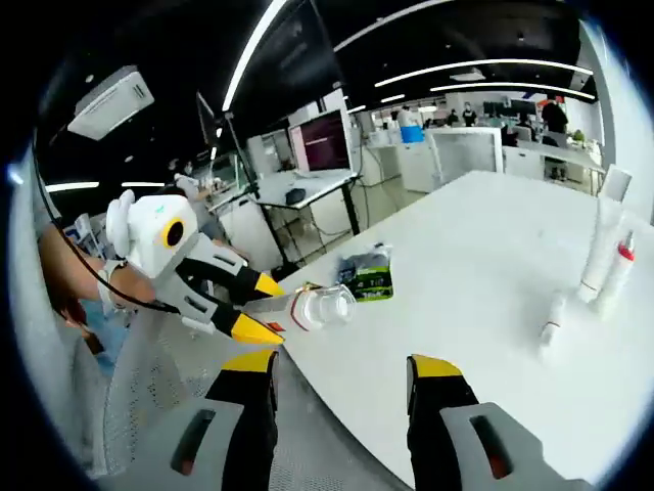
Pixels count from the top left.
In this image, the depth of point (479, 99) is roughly 137.1 in.
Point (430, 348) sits 10.1 in from the camera.
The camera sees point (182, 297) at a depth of 6.0 in.
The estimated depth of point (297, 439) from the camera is 7.3 in.
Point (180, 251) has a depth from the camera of 6.3 in.
